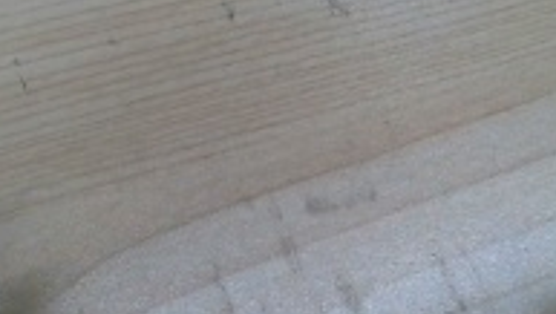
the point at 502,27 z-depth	0.131 m.
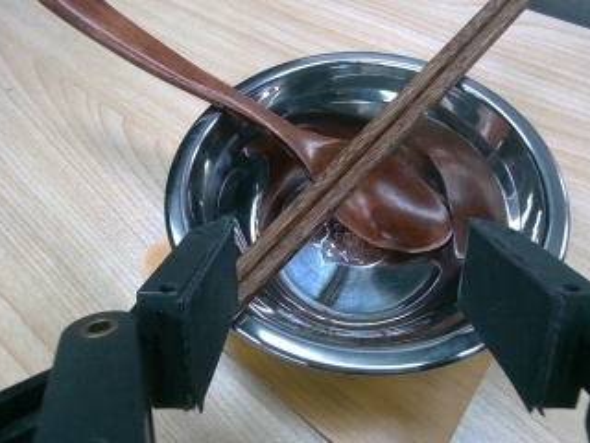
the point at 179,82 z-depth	0.155 m.
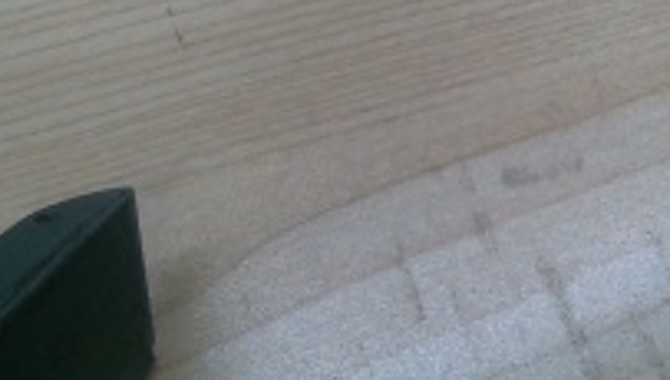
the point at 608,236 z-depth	0.100 m.
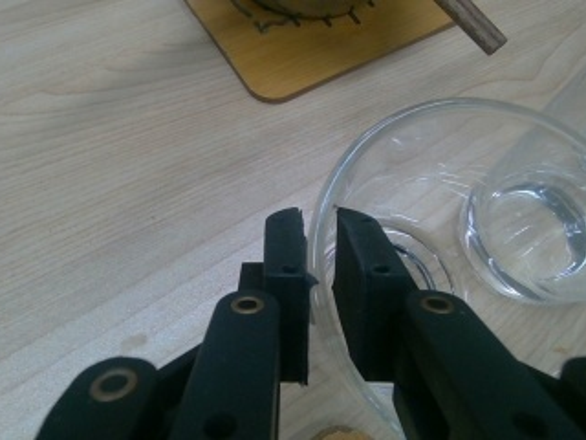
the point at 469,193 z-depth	0.179 m.
